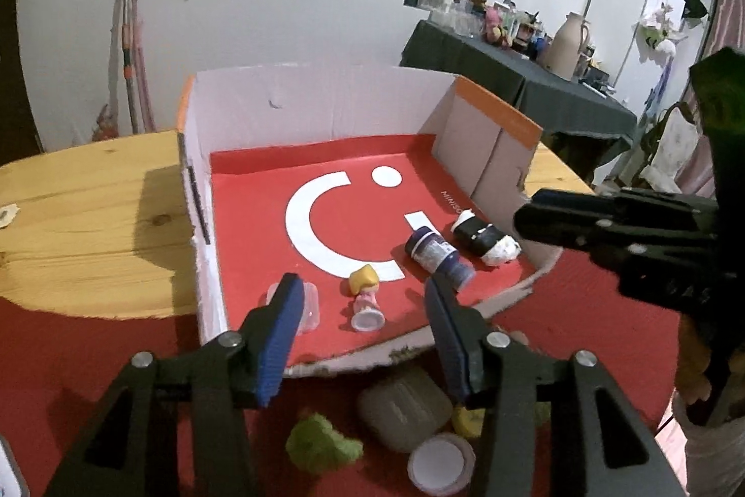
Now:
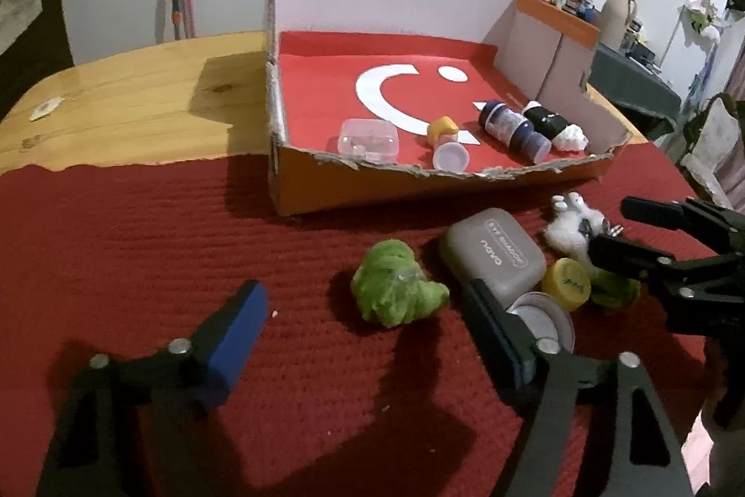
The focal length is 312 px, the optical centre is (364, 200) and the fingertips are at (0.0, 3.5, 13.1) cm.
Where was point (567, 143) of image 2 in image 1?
[496, 260]
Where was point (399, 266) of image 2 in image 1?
[318, 440]
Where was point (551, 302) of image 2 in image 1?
[455, 437]
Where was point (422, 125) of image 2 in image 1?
[347, 264]
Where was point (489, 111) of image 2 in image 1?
[416, 241]
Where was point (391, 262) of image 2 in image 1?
[311, 437]
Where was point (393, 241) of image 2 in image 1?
[313, 417]
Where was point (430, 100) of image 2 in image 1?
[360, 223]
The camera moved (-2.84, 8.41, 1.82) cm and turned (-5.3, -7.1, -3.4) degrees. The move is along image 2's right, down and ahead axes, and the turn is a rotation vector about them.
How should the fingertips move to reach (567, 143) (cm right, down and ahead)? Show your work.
Match in image 1: (496, 260)
Lens distortion: too large to triangulate
Depth by eye: about 21.7 cm
Right of the camera: about 16.9 cm
Down from the camera: about -4.8 cm
Offset = (right, down, depth) - fingertips = (16.9, -4.8, 21.7) - (0.0, 3.5, 13.1) = (16.9, -8.3, 8.6) cm
Between the fingers? no
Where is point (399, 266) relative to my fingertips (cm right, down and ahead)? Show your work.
Match in image 1: (318, 440)
Lens distortion: too large to triangulate
Depth by eye: about 11.9 cm
Right of the camera = (x - centre x) * depth / focal length = (399 - 364) * 11.9 / 312 = 1.3 cm
Down from the camera = (y - centre y) * depth / focal length = (266 - 200) * 11.9 / 312 = 2.5 cm
Offset = (right, down, depth) - fingertips = (1.3, 2.5, 11.9) - (0.0, 3.5, 13.1) = (1.3, -1.0, -1.2) cm
Between the fingers? maybe
